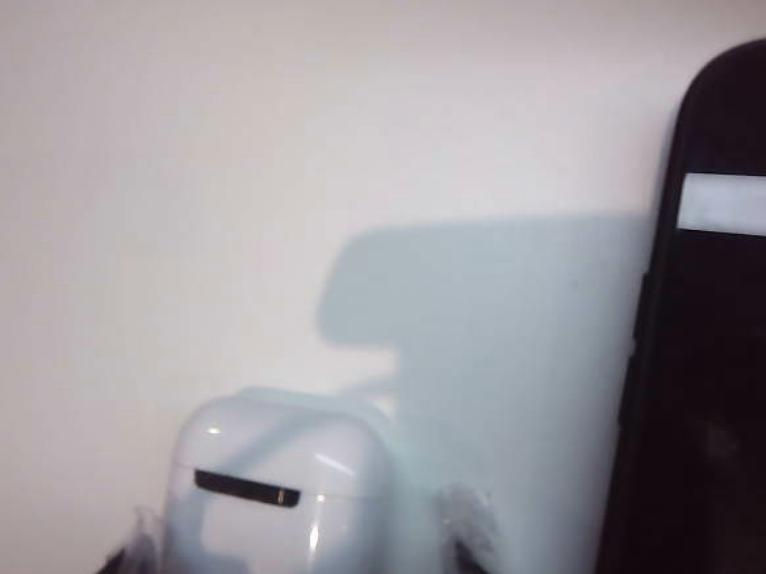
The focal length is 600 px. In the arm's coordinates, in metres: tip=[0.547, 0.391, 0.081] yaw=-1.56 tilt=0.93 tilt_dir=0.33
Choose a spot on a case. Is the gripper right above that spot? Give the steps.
Case: pixel (275, 512)
Going straight down, the gripper lands at: (310, 544)
Gap right in the picture ≈ -0.006 m
Gap up in the picture ≈ 0.005 m
Picture right, in the arm's axes = (cos(yaw), sin(yaw)) = (cos(-1.56), sin(-1.56)) = (0.011, -1.000)
Picture up, in the arm's axes = (-sin(yaw), cos(yaw)) = (1.000, 0.011)
Move = gap right × picture right + gap up × picture up = -0.006 × (0.011, -1.000) + 0.005 × (1.000, 0.011) = (0.005, 0.006) m
Goal = tip + move = (0.547, 0.391) + (0.005, 0.006) = (0.552, 0.397) m
Distance to move = √(0.005² + 0.006²) = 0.008 m
Lined up (within 0.02 m)? 0.008 < 0.02, so yes
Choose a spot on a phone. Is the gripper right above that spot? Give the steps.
Phone: pixel (702, 396)
Going straight down, the gripper lands at: (310, 544)
Gap right in the picture ≈ 0.061 m
Gap up in the picture ≈ 0.023 m
Picture right, in the arm's axes = (cos(yaw), sin(yaw)) = (cos(-1.56), sin(-1.56)) = (0.011, -1.000)
Picture up, in the arm's axes = (-sin(yaw), cos(yaw)) = (1.000, 0.011)
Move = gap right × picture right + gap up × picture up = 0.061 × (0.011, -1.000) + 0.023 × (1.000, 0.011) = (0.024, -0.061) m
Goal = tip + move = (0.547, 0.391) + (0.024, -0.061) = (0.571, 0.330) m
Distance to move = √(0.024² + (-0.061)²) = 0.066 m
Lined up (within 0.02 m)? 0.066 ≥ 0.02, so no
